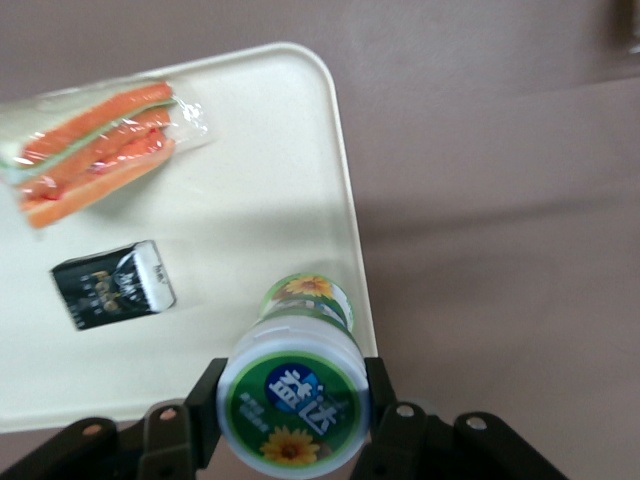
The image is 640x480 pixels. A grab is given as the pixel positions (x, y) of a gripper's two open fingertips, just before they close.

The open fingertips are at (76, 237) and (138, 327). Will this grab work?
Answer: Yes

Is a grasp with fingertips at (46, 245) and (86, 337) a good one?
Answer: No

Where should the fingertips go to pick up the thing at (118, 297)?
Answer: [[110, 237], [134, 320]]

